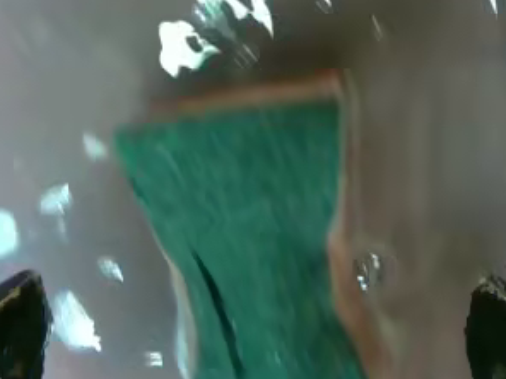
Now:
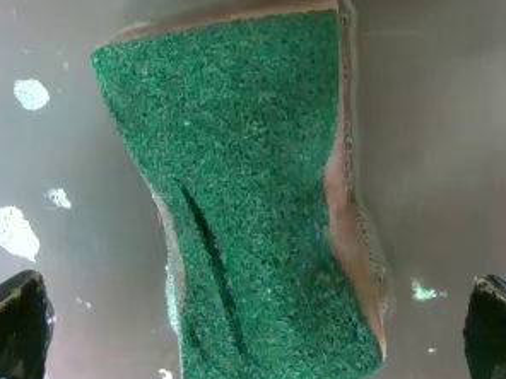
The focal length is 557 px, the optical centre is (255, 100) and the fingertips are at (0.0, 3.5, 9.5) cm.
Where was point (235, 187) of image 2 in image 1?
[244, 259]
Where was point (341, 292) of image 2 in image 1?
[345, 360]
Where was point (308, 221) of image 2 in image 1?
[312, 289]
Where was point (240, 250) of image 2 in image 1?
[249, 318]
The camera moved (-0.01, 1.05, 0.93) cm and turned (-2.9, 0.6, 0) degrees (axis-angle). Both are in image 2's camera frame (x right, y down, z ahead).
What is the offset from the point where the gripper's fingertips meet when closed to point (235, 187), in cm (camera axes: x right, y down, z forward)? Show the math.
Same point in image 1: (244, 259)
Lens distortion: small
Corrected for the turn = (244, 259) rotated by (2.9, -0.6, 0) degrees = (238, 229)
Shift in y = 229 − 187 = 42 px
Pixels from centre = 229 − 100 = 129 px
Depth = (focal length × move down − pixels from centre × move ahead) ÷ shift = (557 × 1.05 − 129 × 0.93) ÷ 42 = (584.85 − 119.97) ÷ 42 = 464.88 ÷ 42 = 11.1 cm
Right of the camera = (x − centre x) × depth ÷ focal length = (235 − 255) × 11.1 ÷ 557 = -0.4 cm
Down from the camera = (y − centre y) × depth ÷ focal length = (187 − 100) × 11.1 ÷ 557 = 1.7 cm
Offset = (right, down, depth) − fingertips = (-0.4, 1.7, 11.1) − (0.0, 3.5, 9.5) = (-0.4, -1.8, 1.6) cm
Is that point where the fingertips would close? no
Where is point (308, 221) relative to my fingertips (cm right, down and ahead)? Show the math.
Same point in image 1: (312, 289)
Lens distortion: small
Corrected for the turn = (312, 289) rotated by (2.9, -0.6, 0) degrees = (305, 258)
Shift in y = 258 − 221 = 37 px
Pixels from centre = 258 − 100 = 158 px
Depth = (focal length × move down − pixels from centre × move ahead) ÷ shift = (557 × 1.05 − 158 × 0.93) ÷ 37 = (584.85 − 146.94) ÷ 37 = 437.91 ÷ 37 = 11.8 cm
Right of the camera = (x − centre x) × depth ÷ focal length = (308 − 255) × 11.8 ÷ 557 = 1.1 cm
Down from the camera = (y − centre y) × depth ÷ focal length = (221 − 100) × 11.8 ÷ 557 = 2.6 cm
Offset = (right, down, depth) − fingertips = (1.1, 2.6, 11.8) − (0.0, 3.5, 9.5) = (1.1, -0.9, 2.3) cm
Is that point where the fingertips would close? no
